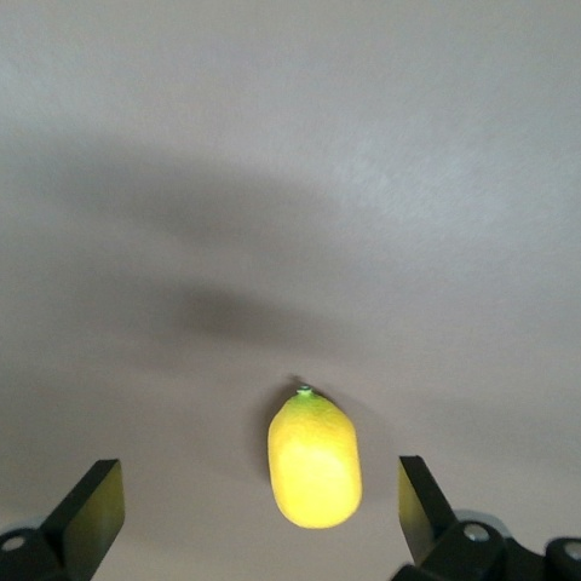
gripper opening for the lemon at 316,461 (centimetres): 5.5
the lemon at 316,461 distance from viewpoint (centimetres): 26.9
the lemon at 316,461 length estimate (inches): 3.5
